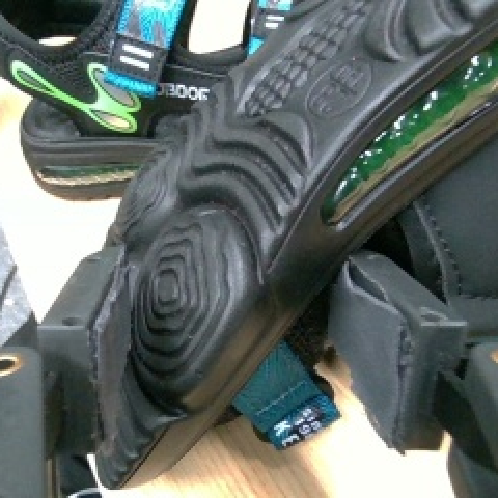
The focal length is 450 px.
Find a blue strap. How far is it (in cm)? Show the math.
Pixel: (156, 32)
Edge pixels: (116, 32), (167, 49)
Span in the image = √((167 − 116)² + (49 − 32)²) = 54 px
Real span ≈ 1.8 cm
Depth = focal length × real span / span in the image = 450 × 1.8 / 54 = 15.0 cm
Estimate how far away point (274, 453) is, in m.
0.122
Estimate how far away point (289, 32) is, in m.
0.091
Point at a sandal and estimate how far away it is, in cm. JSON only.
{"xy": [386, 84], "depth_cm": 8.4}
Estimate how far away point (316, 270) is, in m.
0.084
